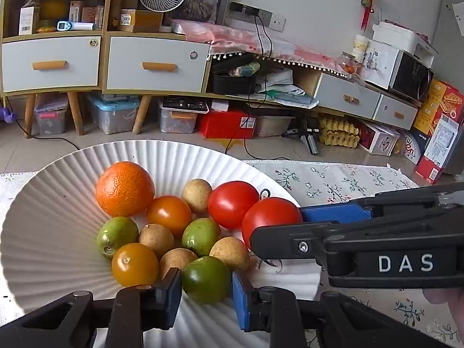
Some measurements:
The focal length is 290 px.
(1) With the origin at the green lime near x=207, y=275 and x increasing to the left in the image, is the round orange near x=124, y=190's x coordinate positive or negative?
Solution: positive
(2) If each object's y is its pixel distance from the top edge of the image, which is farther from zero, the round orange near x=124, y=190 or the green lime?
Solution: the green lime
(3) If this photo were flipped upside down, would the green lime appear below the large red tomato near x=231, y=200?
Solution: no
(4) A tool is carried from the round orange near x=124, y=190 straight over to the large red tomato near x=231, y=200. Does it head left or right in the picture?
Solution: right
